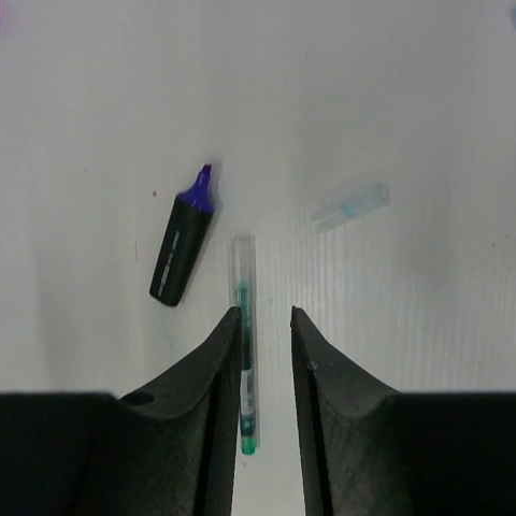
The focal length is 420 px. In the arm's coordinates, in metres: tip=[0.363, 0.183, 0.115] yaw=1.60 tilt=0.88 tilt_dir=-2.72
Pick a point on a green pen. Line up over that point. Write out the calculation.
Green pen: pixel (243, 258)
Spot straight below the gripper: (341, 282)
Offset right in the image ≈ -0.064 m
Offset up in the image ≈ 0.013 m
Image right, in the arm's axes = (cos(yaw), sin(yaw)) = (cos(1.60), sin(1.60)) = (-0.029, 1.000)
Image up, in the arm's axes = (-sin(yaw), cos(yaw)) = (-1.000, -0.029)
Move = offset right × image right + offset up × image up = -0.064 × (-0.029, 1.000) + 0.013 × (-1.000, -0.029) = (-0.011, -0.064) m
New position = tip + move = (0.363, 0.183) + (-0.011, -0.064) = (0.352, 0.119) m
Length of the move = √((-0.011)² + (-0.064)²) = 0.065 m
Lined up already (within 0.02 m)? 0.065 ≥ 0.02, so no
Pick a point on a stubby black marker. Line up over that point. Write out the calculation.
Stubby black marker: pixel (192, 209)
Spot straight below the gripper: (341, 282)
Offset right in the image ≈ -0.089 m
Offset up in the image ≈ 0.044 m
Image right, in the arm's axes = (cos(yaw), sin(yaw)) = (cos(1.60), sin(1.60)) = (-0.029, 1.000)
Image up, in the arm's axes = (-sin(yaw), cos(yaw)) = (-1.000, -0.029)
Move = offset right × image right + offset up × image up = -0.089 × (-0.029, 1.000) + 0.044 × (-1.000, -0.029) = (-0.041, -0.090) m
New position = tip + move = (0.363, 0.183) + (-0.041, -0.090) = (0.322, 0.093) m
Length of the move = √((-0.041)² + (-0.090)²) = 0.099 m
Lined up already (within 0.02 m)? 0.099 ≥ 0.02, so no
